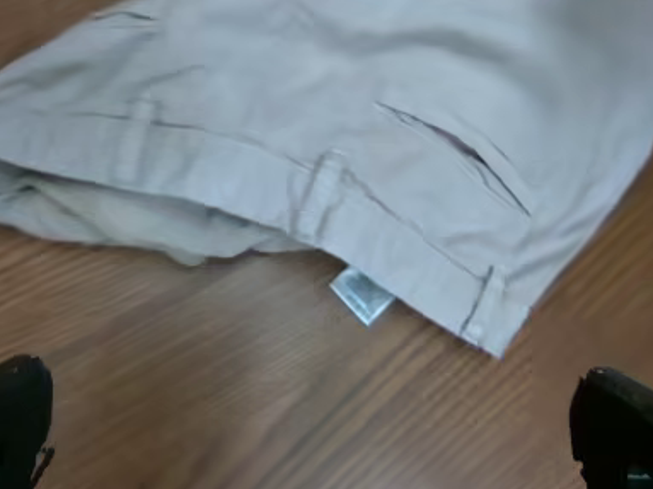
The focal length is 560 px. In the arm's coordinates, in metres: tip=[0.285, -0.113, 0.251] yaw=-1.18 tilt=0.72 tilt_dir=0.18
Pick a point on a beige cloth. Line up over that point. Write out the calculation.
Beige cloth: pixel (384, 97)
Going straight down, the gripper lands at: (236, 344)
Gap right in the image: about 0.092 m
Gap up in the image: about 0.164 m
Image right, in the arm's axes = (cos(yaw), sin(yaw)) = (cos(-1.18), sin(-1.18)) = (0.381, -0.925)
Image up, in the arm's axes = (-sin(yaw), cos(yaw)) = (0.925, 0.381)
Move = gap right * image right + gap up * image up = 0.092 * (0.381, -0.925) + 0.164 * (0.925, 0.381) = (0.187, -0.023) m
New position = tip + move = (0.285, -0.113) + (0.187, -0.023) = (0.472, -0.136) m
Distance to move = sqrt(0.187^2 + (-0.023)^2) = 0.188 m
Lined up already (within 0.02 m)? 0.188 >= 0.02, so no
